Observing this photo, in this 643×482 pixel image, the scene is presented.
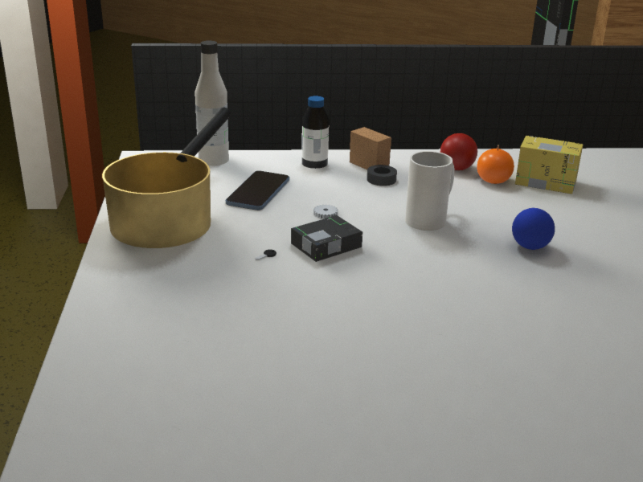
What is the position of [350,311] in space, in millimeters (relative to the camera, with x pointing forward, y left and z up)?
(1144, -41, -98)

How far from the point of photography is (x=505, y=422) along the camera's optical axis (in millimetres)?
944

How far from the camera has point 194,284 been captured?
1197 millimetres

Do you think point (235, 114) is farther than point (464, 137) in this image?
Yes

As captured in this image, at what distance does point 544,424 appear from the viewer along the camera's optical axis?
94.4cm

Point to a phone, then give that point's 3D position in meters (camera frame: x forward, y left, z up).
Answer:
(257, 190), at (1.471, 0.114, 0.090)

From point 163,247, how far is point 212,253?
80 mm

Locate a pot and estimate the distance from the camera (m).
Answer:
(166,209), 1.261 m

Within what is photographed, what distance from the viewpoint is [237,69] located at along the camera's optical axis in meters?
1.899

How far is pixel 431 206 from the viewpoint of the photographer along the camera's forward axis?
52.99 inches

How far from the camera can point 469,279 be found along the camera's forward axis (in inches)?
48.42

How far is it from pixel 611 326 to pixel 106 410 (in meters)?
0.674

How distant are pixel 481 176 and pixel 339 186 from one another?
26.6 cm

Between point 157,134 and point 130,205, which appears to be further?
point 157,134

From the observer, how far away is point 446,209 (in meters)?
1.369

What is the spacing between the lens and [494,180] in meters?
1.518

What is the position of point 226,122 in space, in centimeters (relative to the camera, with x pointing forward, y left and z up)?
(156.7, 18.2, 22.6)

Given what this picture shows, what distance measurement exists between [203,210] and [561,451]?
2.209 ft

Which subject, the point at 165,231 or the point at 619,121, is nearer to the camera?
the point at 165,231
